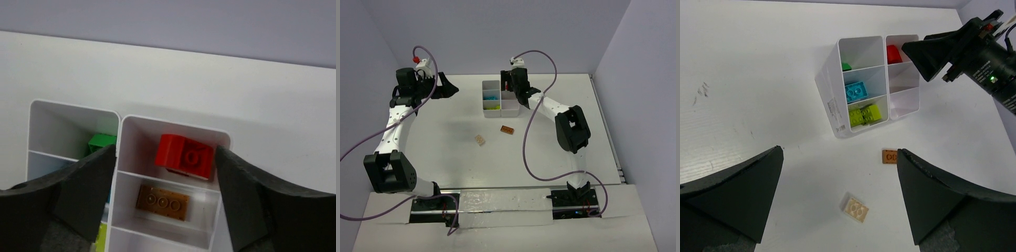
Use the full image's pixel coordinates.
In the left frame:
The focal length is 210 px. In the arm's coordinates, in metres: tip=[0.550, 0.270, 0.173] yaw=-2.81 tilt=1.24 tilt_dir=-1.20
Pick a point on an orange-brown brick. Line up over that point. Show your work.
Orange-brown brick: at (163, 202)
Where the gripper would land: (173, 164)
Offset right in the picture: about -0.024 m
Offset up in the picture: about -0.036 m
Picture right, in the arm's axes = (cos(yaw), sin(yaw)) = (cos(-2.81), sin(-2.81)) = (-0.946, -0.326)
Picture up, in the arm's axes = (-sin(yaw), cos(yaw)) = (0.326, -0.946)
Move = offset right * picture right + offset up * picture up = -0.024 * (-0.946, -0.326) + (-0.036) * (0.326, -0.946) = (0.011, 0.042) m
Goal = tip + move = (0.550, 0.270) + (0.011, 0.042) = (0.561, 0.312) m
Length of the move = sqrt(0.011^2 + 0.042^2) = 0.043 m
Lined up before the move (within 0.02 m)? 0.043 >= 0.02, so no
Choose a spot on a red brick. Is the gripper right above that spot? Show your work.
Red brick: at (185, 156)
Where the gripper would land: (173, 164)
Offset right in the picture: about 0.010 m
Offset up in the picture: about 0.008 m
Picture right, in the arm's axes = (cos(yaw), sin(yaw)) = (cos(-2.81), sin(-2.81)) = (-0.946, -0.326)
Picture up, in the arm's axes = (-sin(yaw), cos(yaw)) = (0.326, -0.946)
Move = offset right * picture right + offset up * picture up = 0.010 * (-0.946, -0.326) + 0.008 * (0.326, -0.946) = (-0.007, -0.011) m
Goal = tip + move = (0.550, 0.270) + (-0.007, -0.011) = (0.543, 0.259) m
Length of the move = sqrt((-0.007)^2 + (-0.011)^2) = 0.013 m
Lined up (within 0.02 m)? 0.013 < 0.02, so yes
